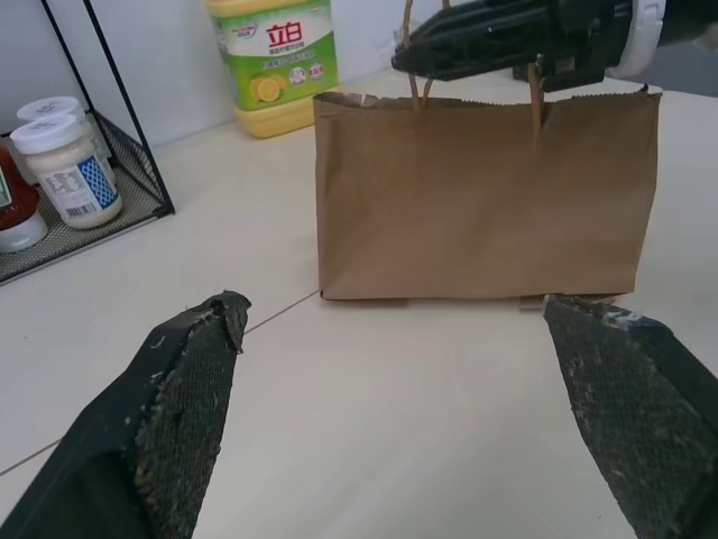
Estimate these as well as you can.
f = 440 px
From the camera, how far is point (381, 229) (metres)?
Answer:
That's 0.279 metres.
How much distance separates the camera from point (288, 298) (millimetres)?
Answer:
Point (288, 298) sits about 340 millimetres away.
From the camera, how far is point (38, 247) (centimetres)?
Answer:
Estimated at 42.5 centimetres.
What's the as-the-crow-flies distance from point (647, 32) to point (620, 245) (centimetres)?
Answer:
Around 12.3 centimetres.
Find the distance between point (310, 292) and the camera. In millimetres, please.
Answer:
That's 342 millimetres.
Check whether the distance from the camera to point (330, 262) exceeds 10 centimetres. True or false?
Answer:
true
